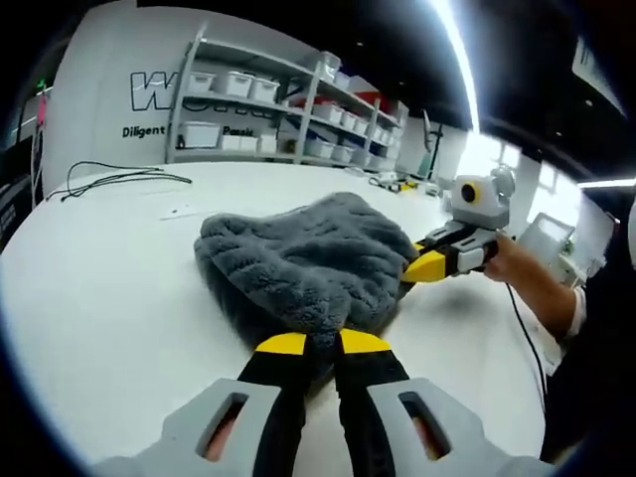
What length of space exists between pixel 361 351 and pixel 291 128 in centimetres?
322.1

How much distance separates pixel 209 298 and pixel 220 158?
254.8 cm

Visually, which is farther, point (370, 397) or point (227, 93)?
point (227, 93)

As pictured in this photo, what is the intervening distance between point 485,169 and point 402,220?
5611 mm

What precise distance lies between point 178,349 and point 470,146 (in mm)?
6323

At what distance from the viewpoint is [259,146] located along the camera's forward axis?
2305mm

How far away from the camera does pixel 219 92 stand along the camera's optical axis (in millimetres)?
1530

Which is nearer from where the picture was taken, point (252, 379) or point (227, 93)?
point (252, 379)

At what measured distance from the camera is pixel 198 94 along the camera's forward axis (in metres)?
1.298

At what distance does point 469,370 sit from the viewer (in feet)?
0.457

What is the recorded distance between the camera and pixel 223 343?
13.3cm

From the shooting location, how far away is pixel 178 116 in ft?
4.231

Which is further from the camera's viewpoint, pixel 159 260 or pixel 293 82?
pixel 293 82

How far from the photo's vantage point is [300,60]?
2.317 metres

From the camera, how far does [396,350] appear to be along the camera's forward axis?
0.162 m

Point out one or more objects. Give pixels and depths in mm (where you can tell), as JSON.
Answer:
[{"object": "grey fluffy towel", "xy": [298, 257], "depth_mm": 141}, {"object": "black cable", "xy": [110, 181]}, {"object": "white table", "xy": [99, 279]}]

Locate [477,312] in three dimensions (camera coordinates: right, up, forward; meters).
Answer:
(0.226, -0.110, 0.230)

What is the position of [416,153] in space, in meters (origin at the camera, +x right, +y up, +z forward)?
(2.561, 2.248, 4.954)
